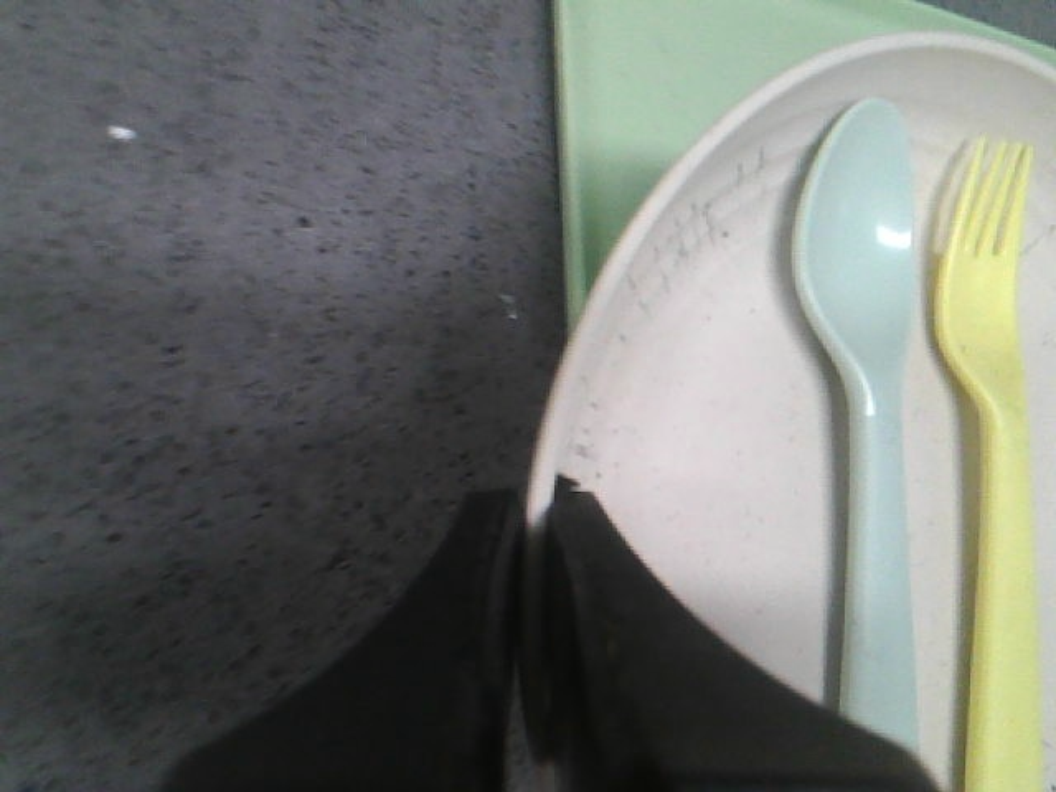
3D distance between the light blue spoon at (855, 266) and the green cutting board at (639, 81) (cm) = 14
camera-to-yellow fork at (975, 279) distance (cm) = 18
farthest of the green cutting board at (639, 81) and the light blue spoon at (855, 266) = green cutting board
